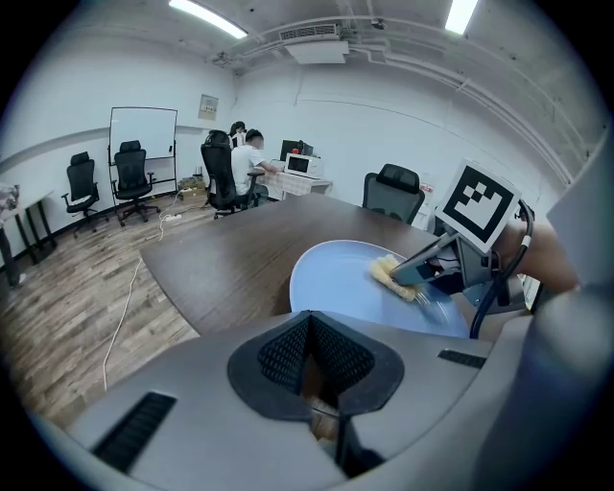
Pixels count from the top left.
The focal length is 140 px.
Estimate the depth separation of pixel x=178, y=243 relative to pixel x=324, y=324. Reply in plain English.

I'd say 119 millimeters.

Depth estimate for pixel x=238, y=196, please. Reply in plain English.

Roughly 1595 millimeters from the viewpoint.

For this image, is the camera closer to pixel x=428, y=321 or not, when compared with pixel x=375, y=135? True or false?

True.

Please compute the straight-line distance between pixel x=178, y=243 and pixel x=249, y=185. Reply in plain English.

1672 millimeters or so.

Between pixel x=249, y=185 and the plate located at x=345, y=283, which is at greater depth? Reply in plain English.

I'd go with pixel x=249, y=185.

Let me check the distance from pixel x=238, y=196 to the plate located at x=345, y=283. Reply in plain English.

Approximately 1757 millimeters.

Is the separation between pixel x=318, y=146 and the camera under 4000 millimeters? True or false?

True.

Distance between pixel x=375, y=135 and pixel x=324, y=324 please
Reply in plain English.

Roughly 2930 millimeters in a straight line.

